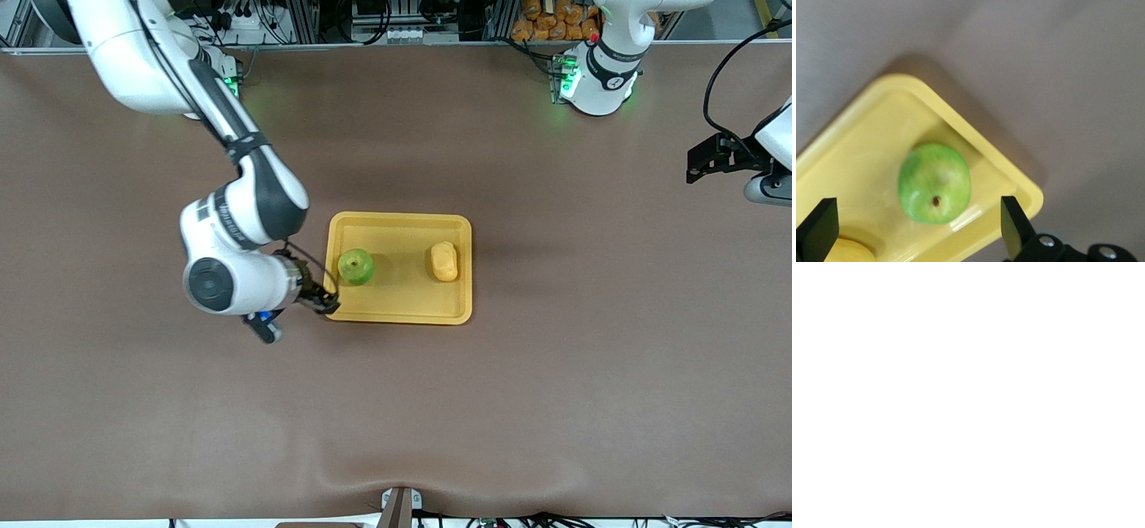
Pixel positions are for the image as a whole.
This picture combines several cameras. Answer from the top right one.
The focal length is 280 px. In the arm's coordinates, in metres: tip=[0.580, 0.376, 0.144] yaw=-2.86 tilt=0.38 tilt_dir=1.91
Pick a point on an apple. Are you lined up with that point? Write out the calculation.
Apple: pixel (935, 183)
Where the gripper would land: (922, 91)
Error right in the picture: about 0.011 m
Error up in the picture: about -0.075 m
Picture right, in the arm's axes = (cos(yaw), sin(yaw)) = (cos(-2.86), sin(-2.86)) = (-0.961, -0.278)
Picture up, in the arm's axes = (-sin(yaw), cos(yaw)) = (0.278, -0.961)
Move = error right * picture right + error up * picture up = 0.011 * (-0.961, -0.278) + (-0.075) * (0.278, -0.961) = (-0.031, 0.069) m
New position = tip + move = (0.580, 0.376) + (-0.031, 0.069) = (0.549, 0.445) m
Distance to move = sqrt((-0.031)^2 + 0.069^2) = 0.076 m
Lined up (within 0.02 m)? 0.076 >= 0.02, so no
